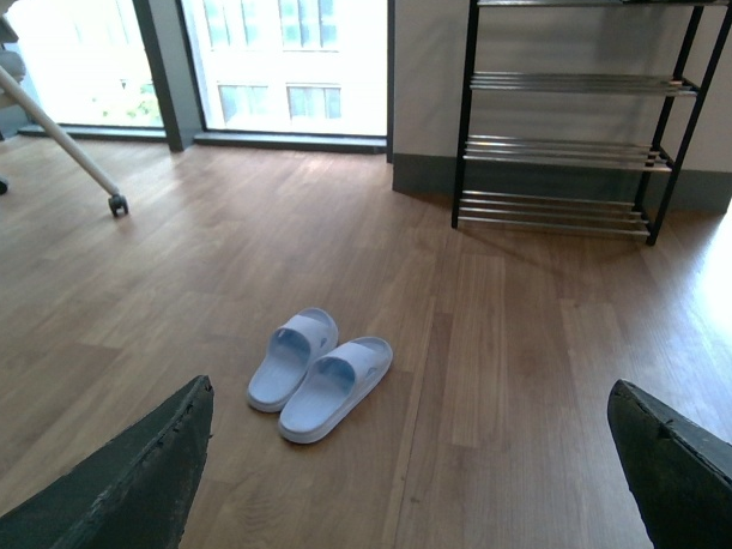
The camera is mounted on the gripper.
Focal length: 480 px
- Is the camera closer to the spot at pixel (x=318, y=517) than to the spot at pixel (x=303, y=300)? Return a boolean.
- True
- If I'm looking through this camera, how far away is the spot at pixel (x=657, y=384)?
- 77.9 centimetres.
- Distance of the spot at pixel (x=241, y=478) from the lens?
- 65.5 centimetres.
- In this picture, how far from the camera is the spot at pixel (x=283, y=435)?
- 71.4 centimetres.
- From the camera, how far is the spot at pixel (x=300, y=203)?
- 145.6 centimetres.
- Please tell me the depth of the spot at pixel (x=52, y=535) as seen from the camera.
- 5.8 centimetres.
